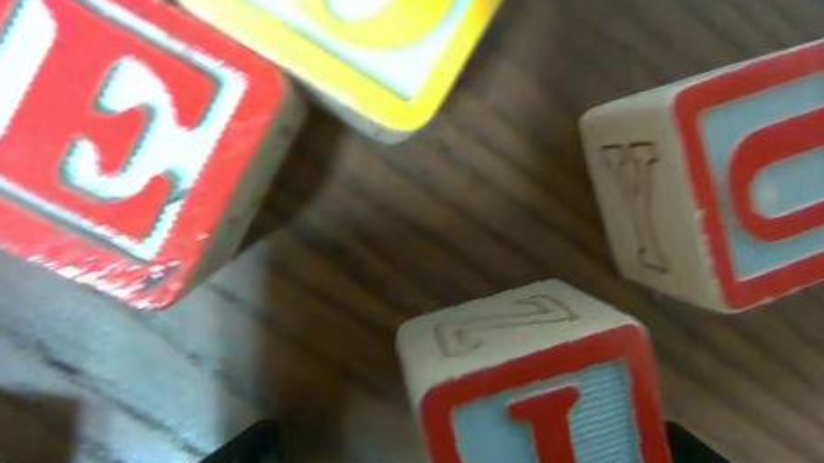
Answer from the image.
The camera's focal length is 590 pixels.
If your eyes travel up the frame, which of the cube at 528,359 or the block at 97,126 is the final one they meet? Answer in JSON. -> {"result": "the block"}
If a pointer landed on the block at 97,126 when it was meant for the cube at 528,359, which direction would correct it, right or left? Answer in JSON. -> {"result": "right"}
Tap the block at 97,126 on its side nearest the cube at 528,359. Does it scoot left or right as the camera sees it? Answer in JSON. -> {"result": "left"}
